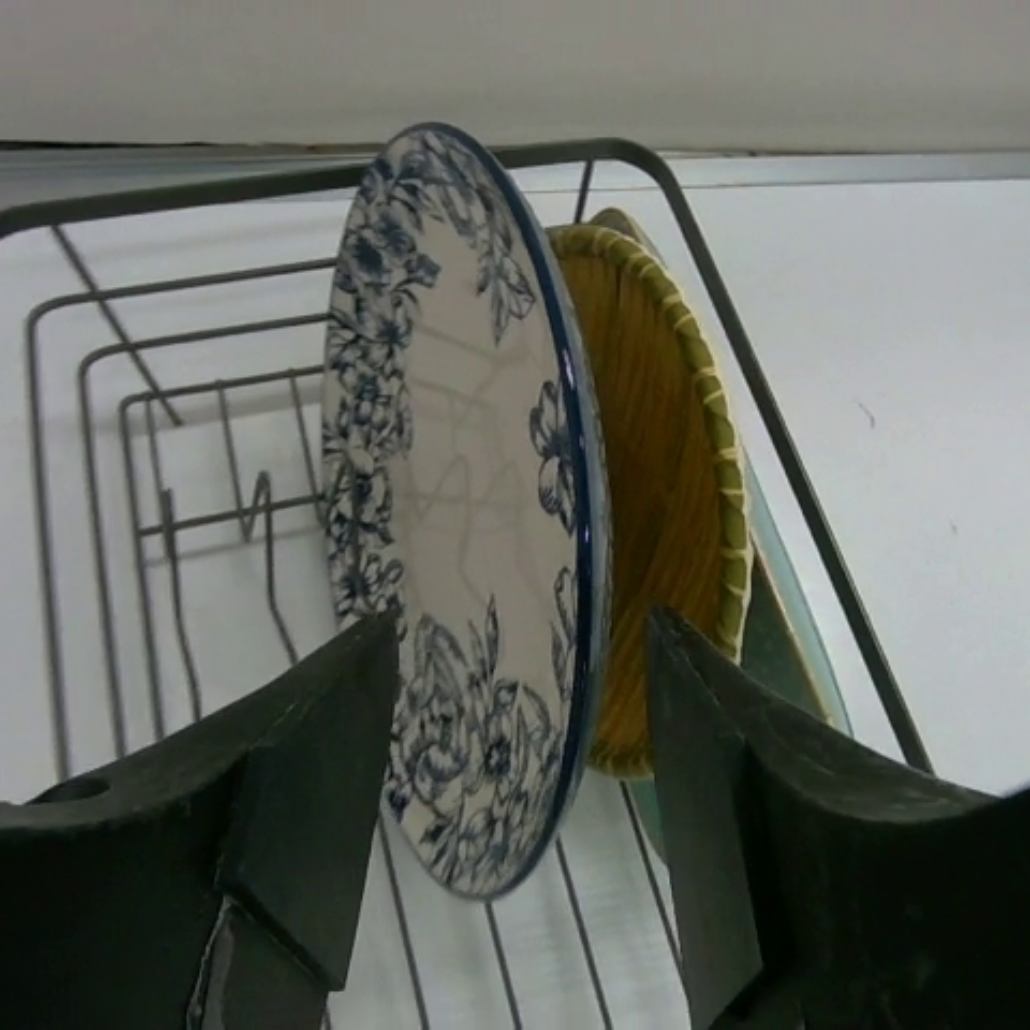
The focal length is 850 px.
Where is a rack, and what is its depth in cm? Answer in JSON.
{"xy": [591, 921], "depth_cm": 31.7}
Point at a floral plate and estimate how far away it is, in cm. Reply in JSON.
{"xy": [462, 438], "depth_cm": 25.1}
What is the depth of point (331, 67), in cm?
41.5
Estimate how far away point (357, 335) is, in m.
0.31
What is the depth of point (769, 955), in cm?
6.3
